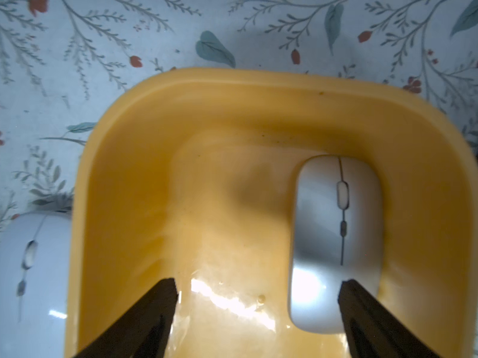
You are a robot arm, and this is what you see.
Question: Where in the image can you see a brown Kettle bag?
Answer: No brown Kettle bag in this image.

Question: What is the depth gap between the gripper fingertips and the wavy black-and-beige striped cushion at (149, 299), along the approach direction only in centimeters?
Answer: Wavy black-and-beige striped cushion not found.

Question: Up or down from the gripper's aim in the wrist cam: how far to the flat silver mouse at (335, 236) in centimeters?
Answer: Up: 0.6 cm.

